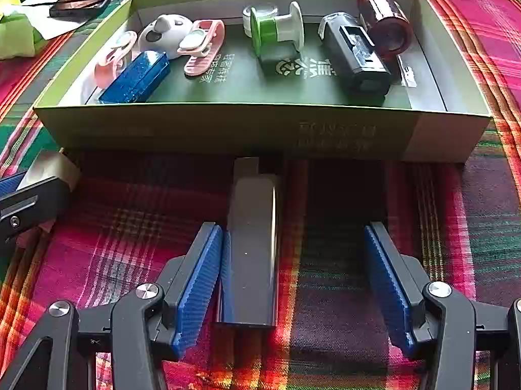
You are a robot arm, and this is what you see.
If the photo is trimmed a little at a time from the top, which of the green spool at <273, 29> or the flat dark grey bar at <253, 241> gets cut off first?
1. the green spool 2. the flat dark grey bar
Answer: 1. the green spool
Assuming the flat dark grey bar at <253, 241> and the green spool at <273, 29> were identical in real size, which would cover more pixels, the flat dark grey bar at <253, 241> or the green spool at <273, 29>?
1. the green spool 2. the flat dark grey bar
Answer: 2. the flat dark grey bar
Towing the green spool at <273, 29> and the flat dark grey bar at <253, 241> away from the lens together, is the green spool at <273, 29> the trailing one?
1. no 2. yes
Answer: 1. no
